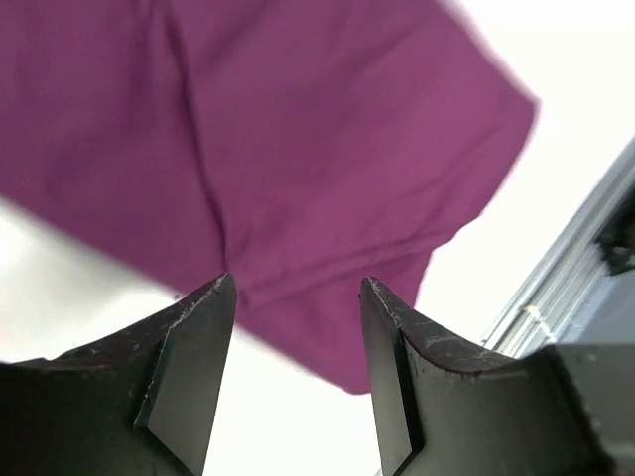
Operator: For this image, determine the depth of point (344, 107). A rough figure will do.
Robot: 27 centimetres.
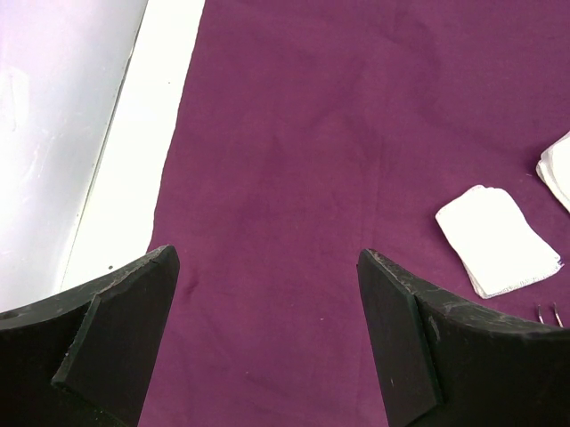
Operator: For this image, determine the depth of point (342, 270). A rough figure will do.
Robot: 27 centimetres.
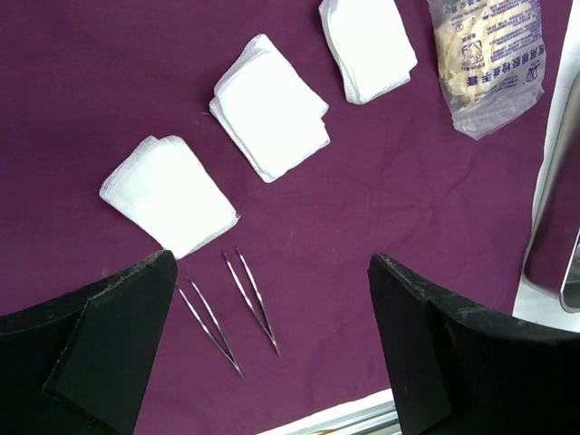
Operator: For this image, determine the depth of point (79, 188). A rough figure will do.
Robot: 21 centimetres.
